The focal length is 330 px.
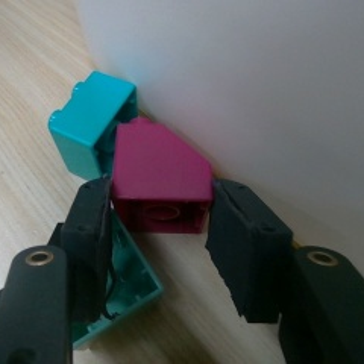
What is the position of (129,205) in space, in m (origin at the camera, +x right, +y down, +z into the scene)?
(-0.017, 0.007, 0.103)

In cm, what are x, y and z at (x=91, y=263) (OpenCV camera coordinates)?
(-2.0, 1.8, 7.1)

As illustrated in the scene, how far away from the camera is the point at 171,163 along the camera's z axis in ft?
0.336

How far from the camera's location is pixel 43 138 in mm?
146

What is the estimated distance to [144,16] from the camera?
3.85 inches

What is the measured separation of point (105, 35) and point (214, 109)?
5.7 cm

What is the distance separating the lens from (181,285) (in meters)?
0.120

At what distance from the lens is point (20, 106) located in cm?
15.3

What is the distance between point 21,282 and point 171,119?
6.7 centimetres

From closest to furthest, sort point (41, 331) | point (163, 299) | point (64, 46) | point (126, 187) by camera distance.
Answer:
point (41, 331)
point (126, 187)
point (163, 299)
point (64, 46)

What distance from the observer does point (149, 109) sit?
0.400 ft

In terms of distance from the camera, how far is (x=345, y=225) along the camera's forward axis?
8.1 cm

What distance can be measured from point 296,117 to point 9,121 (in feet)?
0.425

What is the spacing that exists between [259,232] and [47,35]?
0.553 feet

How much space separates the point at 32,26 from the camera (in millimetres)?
182

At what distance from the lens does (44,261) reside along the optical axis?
64 millimetres

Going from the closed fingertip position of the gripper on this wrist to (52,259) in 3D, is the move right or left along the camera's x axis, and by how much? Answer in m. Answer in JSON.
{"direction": "left", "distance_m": 0.018}

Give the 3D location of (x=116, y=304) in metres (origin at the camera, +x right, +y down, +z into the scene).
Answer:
(-0.021, 0.039, 0.104)

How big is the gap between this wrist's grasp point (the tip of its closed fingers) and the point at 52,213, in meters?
0.048

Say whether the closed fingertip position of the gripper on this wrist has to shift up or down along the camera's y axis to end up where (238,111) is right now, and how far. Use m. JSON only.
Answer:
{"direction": "up", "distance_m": 0.026}

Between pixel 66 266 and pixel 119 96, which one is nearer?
pixel 66 266

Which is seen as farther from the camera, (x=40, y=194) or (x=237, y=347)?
(x=40, y=194)

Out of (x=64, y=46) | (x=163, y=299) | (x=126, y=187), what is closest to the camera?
(x=126, y=187)

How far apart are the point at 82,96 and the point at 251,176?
0.069m

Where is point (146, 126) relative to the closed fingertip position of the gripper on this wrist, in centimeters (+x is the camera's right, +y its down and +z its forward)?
(-0.5, -2.6, 0.3)

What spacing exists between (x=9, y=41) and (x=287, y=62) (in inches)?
6.58

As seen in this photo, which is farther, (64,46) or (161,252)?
(64,46)
